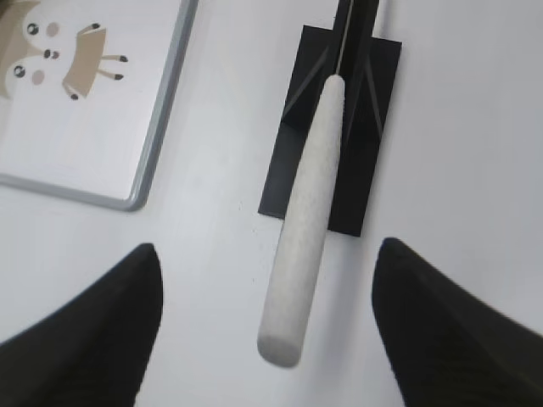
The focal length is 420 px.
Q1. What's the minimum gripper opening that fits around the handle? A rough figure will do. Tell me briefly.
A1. Roughly 2 centimeters.

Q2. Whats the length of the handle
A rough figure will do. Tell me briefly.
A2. It measures roughly 13 centimeters.

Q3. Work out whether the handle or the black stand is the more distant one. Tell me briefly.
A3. My answer is the black stand.

